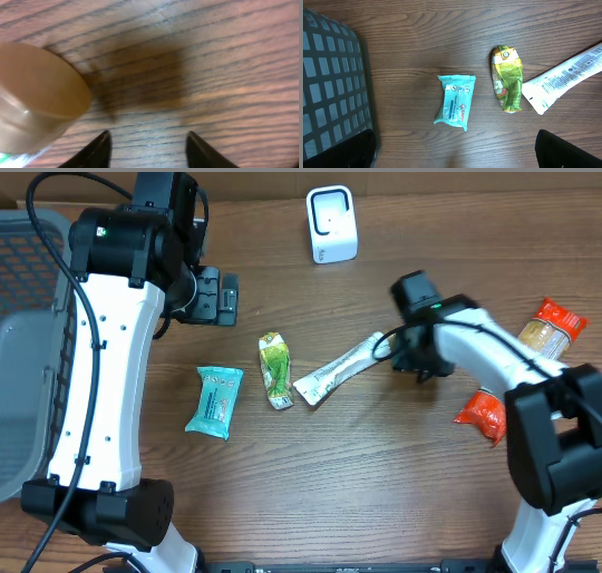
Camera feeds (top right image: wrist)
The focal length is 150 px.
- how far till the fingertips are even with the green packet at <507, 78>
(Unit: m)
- 0.208 metres from the fingertips.
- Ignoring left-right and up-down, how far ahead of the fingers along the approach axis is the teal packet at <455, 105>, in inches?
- The teal packet at <455, 105>: 8.4 inches.
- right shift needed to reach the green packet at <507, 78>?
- yes
